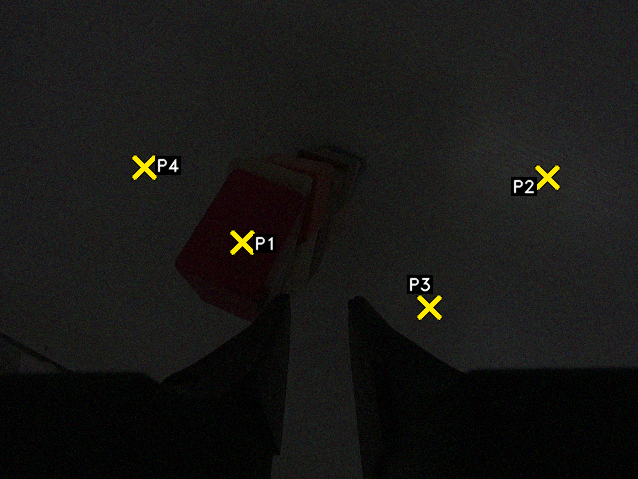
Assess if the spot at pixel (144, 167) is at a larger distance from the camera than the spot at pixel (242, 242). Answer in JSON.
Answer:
{"result": true}
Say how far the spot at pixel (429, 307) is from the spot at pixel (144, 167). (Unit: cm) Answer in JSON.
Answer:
{"result_cm": 25.8}
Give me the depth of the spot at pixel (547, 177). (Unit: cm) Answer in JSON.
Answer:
{"result_cm": 25.4}
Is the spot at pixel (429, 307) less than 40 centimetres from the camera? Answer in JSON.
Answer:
{"result": true}
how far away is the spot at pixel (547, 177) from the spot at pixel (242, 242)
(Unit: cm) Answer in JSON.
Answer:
{"result_cm": 21.6}
